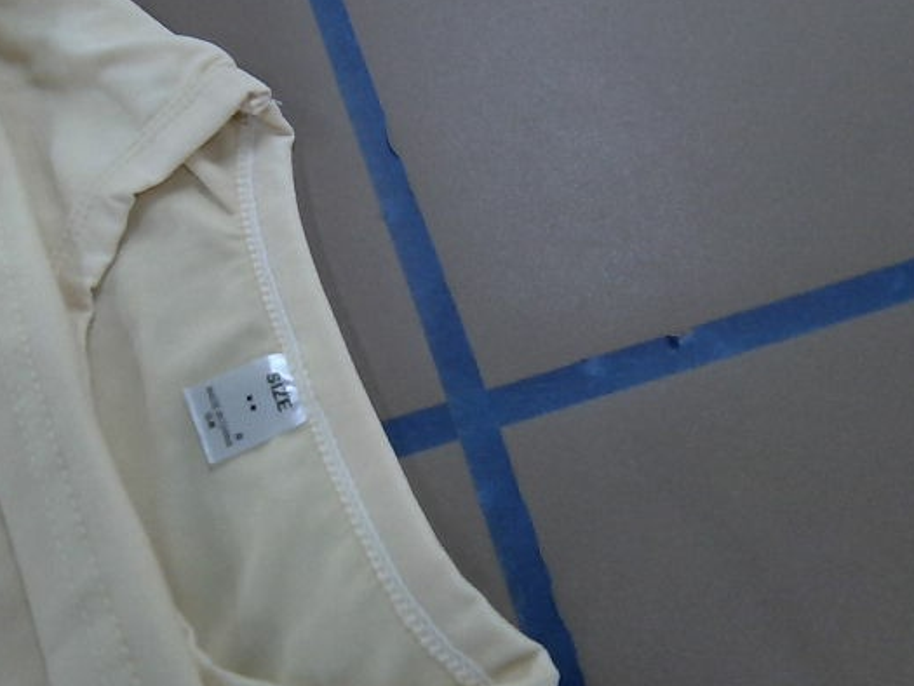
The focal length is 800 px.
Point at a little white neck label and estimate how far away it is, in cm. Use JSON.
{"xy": [242, 406], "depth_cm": 19.6}
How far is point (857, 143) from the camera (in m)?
0.21
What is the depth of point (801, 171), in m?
0.21
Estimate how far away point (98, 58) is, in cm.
25.0
